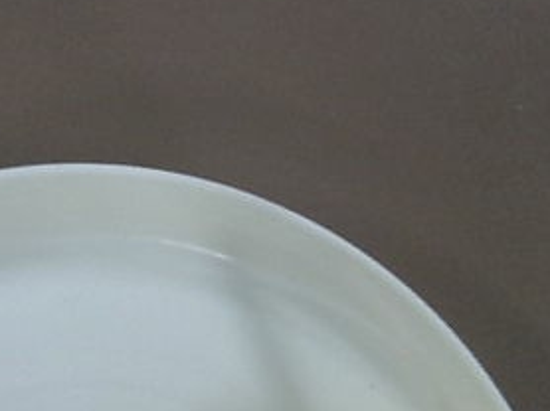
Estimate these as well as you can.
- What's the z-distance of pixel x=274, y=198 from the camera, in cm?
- 19.0 centimeters
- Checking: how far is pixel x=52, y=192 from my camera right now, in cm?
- 17.7 centimeters
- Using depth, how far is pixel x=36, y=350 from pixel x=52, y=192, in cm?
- 3.1 centimeters
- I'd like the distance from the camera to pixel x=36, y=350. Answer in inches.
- 7.0 inches
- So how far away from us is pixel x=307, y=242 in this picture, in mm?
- 172 millimeters
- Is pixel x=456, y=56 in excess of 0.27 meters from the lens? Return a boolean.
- false
